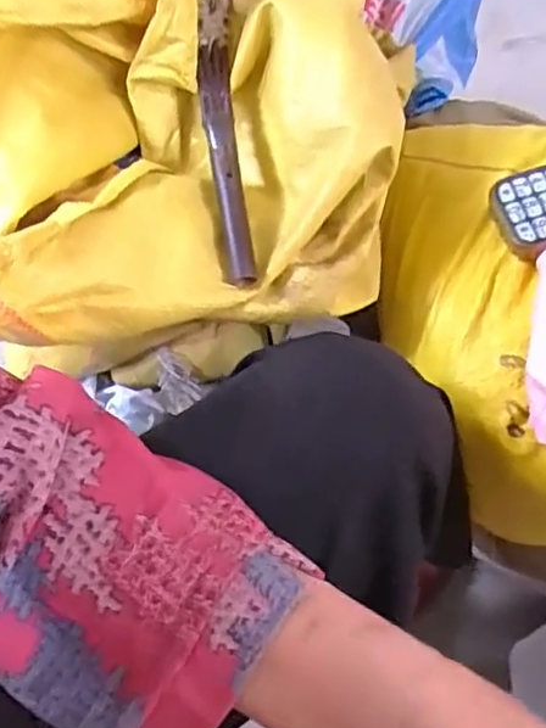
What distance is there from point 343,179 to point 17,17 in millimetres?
217

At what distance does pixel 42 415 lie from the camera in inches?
12.03

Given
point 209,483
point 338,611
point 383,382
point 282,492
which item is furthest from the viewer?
point 282,492

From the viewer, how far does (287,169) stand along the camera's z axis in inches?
17.56

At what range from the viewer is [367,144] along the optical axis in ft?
1.387

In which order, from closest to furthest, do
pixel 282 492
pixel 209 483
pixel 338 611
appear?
pixel 338 611
pixel 209 483
pixel 282 492

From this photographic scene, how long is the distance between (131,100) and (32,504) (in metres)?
0.289

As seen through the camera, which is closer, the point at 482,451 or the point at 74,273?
the point at 74,273

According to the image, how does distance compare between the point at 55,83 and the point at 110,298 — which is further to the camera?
the point at 55,83

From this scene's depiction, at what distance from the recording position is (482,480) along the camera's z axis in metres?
0.474

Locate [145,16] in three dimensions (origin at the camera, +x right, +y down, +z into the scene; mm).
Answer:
(-82, -223, 438)

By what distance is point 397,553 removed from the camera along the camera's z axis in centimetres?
41.3

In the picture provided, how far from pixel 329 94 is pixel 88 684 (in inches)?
14.55

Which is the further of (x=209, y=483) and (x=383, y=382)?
(x=383, y=382)

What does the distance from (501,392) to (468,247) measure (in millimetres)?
104

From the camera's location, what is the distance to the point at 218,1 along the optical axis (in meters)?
0.461

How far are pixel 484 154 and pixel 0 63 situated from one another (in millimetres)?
332

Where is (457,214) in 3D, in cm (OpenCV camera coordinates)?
(13.4, -10.9, 51.8)

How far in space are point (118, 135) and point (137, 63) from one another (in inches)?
1.90

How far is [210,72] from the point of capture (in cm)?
45.4

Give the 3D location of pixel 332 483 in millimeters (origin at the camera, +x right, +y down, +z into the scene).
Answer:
(33, 68, 408)

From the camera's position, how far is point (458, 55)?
2.461 ft

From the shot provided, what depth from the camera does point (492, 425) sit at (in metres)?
0.435
